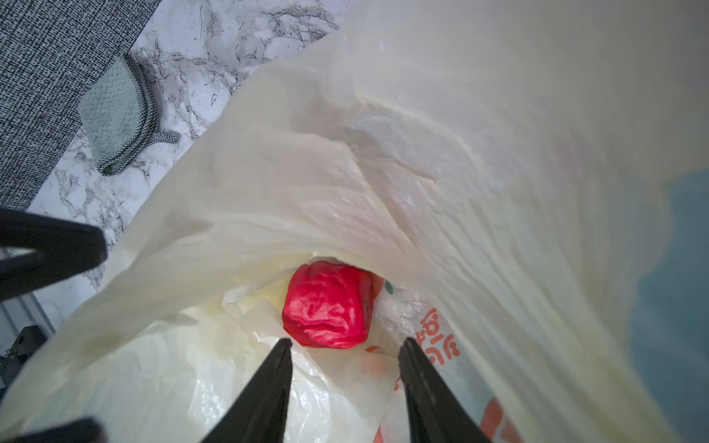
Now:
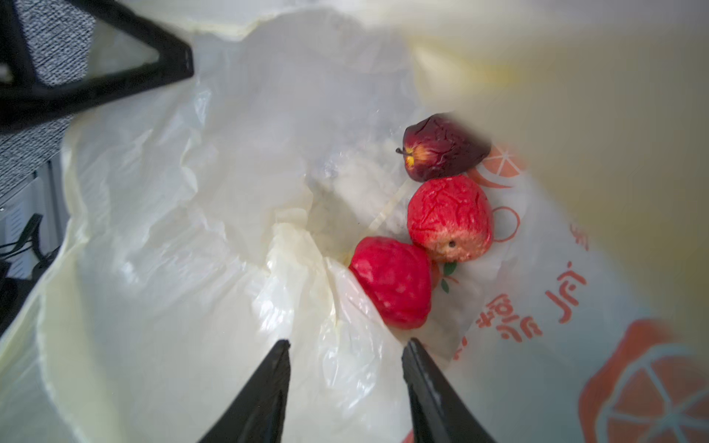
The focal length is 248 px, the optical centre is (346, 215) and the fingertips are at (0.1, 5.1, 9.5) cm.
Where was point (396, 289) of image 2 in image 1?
[332, 322]
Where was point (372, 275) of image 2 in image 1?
[307, 313]
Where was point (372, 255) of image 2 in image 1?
[304, 293]
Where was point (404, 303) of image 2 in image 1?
[340, 333]
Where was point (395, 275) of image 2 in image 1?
[328, 309]
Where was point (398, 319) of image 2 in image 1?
[337, 347]
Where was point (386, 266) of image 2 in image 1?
[319, 302]
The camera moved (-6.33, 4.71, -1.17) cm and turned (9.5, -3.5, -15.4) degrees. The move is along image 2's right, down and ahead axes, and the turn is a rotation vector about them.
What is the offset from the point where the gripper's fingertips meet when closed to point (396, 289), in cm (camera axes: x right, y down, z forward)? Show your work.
In image 1: (332, 322)
Lens distortion: small
Corrected for the turn = (332, 322) rotated by (-9.5, 3.5, 15.4) degrees = (310, 367)
Shift in x = 310 - 396 = -86 px
Pixels from centre = 310 - 346 = -36 px
Depth = (focal length × move right - pixels from centre × move ahead) / shift = (248 × (-6.33) - (-36) × (-1.17)) / (-86) = (-1569.84 - 42.12) / (-86) = -1611.96 / (-86) = 18.7 cm
Right of the camera ≈ 3.8 cm
Down from the camera ≈ 5.2 cm
Offset = (right, down, depth) - fingertips = (3.8, 5.2, 18.7) - (0.1, 5.1, 9.5) = (3.7, 0.1, 9.2) cm
Between the fingers? no
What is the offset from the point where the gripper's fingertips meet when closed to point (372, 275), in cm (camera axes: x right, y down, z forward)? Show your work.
In image 1: (307, 313)
Lens distortion: small
Corrected for the turn = (307, 313) rotated by (-9.5, 3.5, 15.4) degrees = (288, 349)
Shift in x = 288 - 372 = -84 px
Pixels from centre = 288 - 346 = -58 px
Depth = (focal length × move right - pixels from centre × move ahead) / shift = (248 × (-6.33) - (-58) × (-1.17)) / (-84) = (-1569.84 - 67.86) / (-84) = -1637.7 / (-84) = 19.5 cm
Right of the camera ≈ 2.1 cm
Down from the camera ≈ 4.3 cm
Offset = (right, down, depth) - fingertips = (2.1, 4.3, 19.5) - (0.1, 5.1, 9.5) = (2.0, -0.8, 10.0) cm
Between the fingers? no
